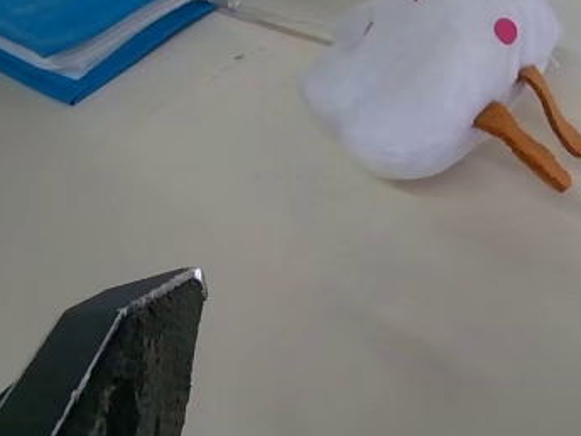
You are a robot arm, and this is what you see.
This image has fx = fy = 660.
distance camera to the surface at (x=43, y=109) (millimeters): 277
depth excess of the surface at (x=301, y=92) over the surface at (x=510, y=105) (millimeters): 40
camera proximity the surface at (x=142, y=369) vs the surface at (x=428, y=5): surface at (x=142, y=369)
nearer the camera, the surface at (x=563, y=203) or the surface at (x=112, y=29): surface at (x=563, y=203)
the surface at (x=510, y=105) ↔ the surface at (x=563, y=203) distance (millimeters): 40
the surface at (x=428, y=5) distance from the surface at (x=43, y=109) (millimeters): 159
